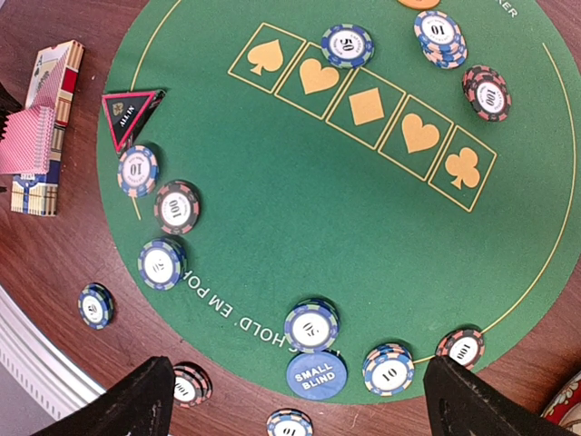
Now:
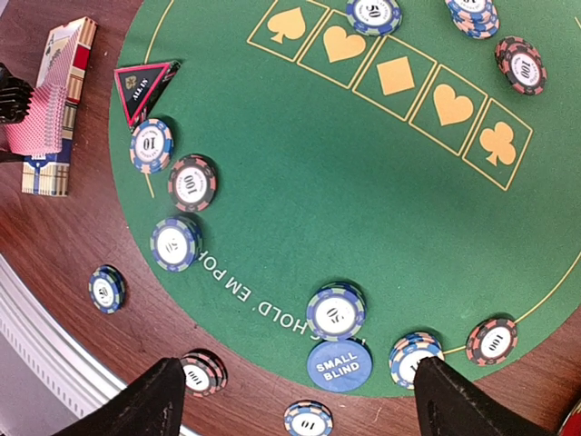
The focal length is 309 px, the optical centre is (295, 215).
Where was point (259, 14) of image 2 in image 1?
[239, 46]
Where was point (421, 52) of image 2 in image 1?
[391, 83]
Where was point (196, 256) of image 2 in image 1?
[181, 276]
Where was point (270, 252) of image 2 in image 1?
[249, 272]
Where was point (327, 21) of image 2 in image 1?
[303, 53]
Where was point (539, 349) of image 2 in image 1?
[507, 356]
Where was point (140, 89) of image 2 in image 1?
[127, 116]
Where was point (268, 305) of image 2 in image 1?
[248, 321]
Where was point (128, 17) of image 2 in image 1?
[115, 42]
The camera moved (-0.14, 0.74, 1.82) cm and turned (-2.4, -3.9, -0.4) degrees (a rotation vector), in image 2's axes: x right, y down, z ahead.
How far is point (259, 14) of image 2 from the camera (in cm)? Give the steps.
Same point in image 1: (239, 46)
Lens distortion: too large to triangulate
Depth by eye: about 20.7 cm
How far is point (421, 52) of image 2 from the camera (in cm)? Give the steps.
Same point in image 1: (391, 83)
Lens distortion: too large to triangulate
Depth by eye: about 19.0 cm
